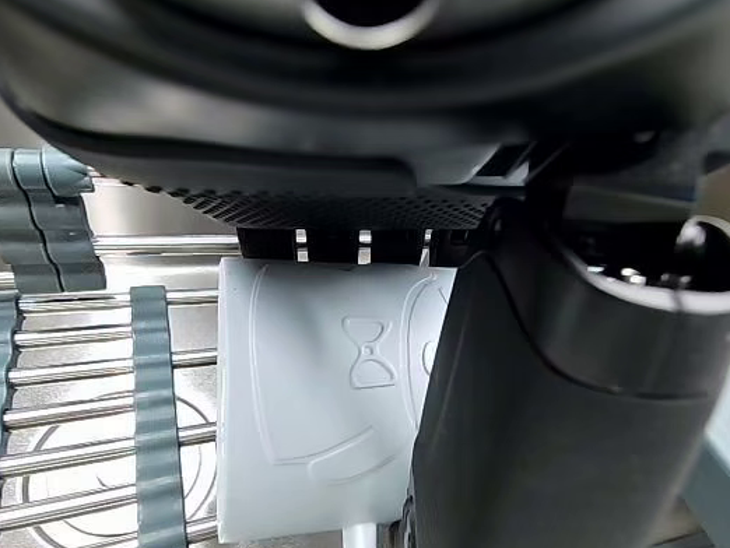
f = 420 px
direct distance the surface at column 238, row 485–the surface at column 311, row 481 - 0.017 m.
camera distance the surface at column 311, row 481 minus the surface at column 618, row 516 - 0.038 m.
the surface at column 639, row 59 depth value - 0.048 m.
